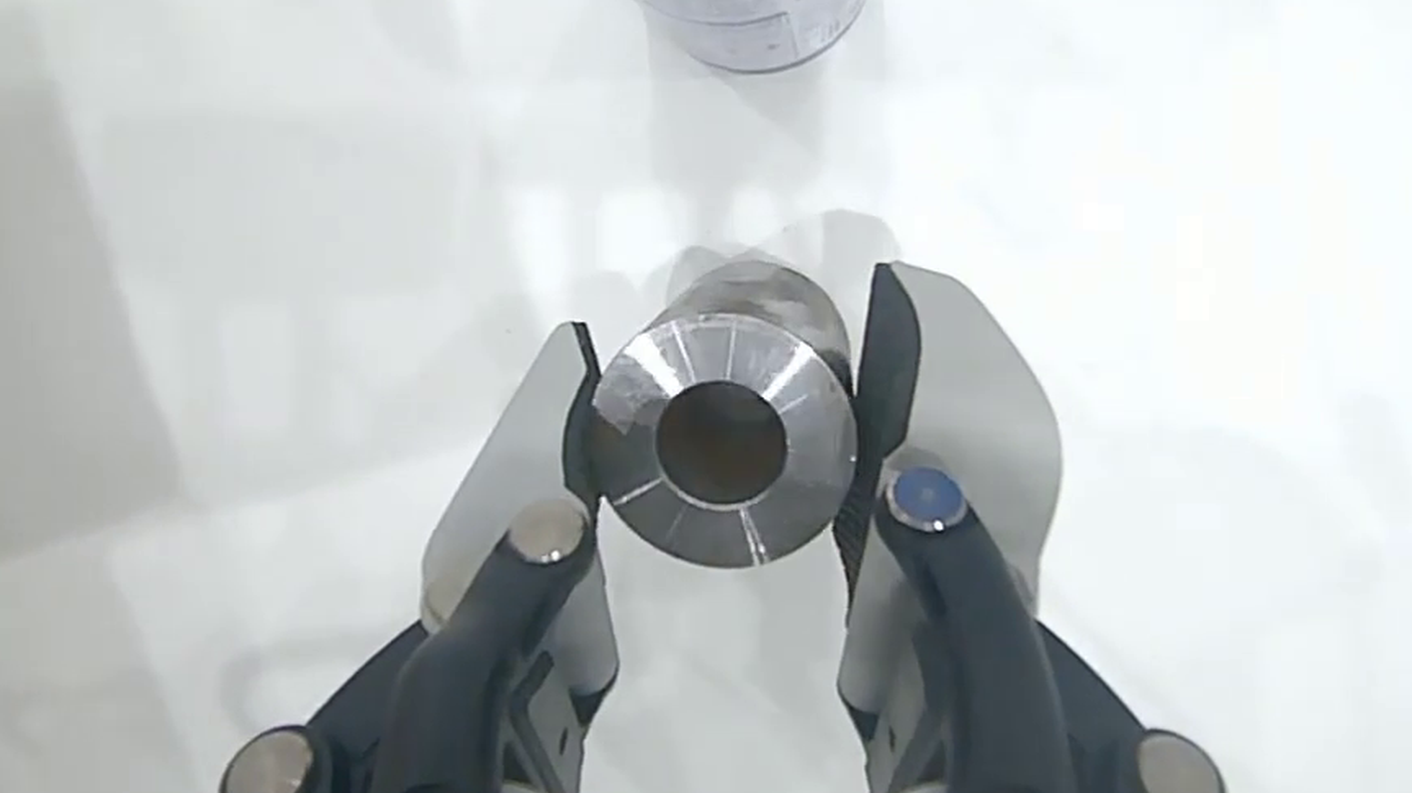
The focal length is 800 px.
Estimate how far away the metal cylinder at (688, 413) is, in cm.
10.2
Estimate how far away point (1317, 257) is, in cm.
14.7
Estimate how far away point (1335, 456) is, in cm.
15.2
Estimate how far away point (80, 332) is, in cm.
18.0
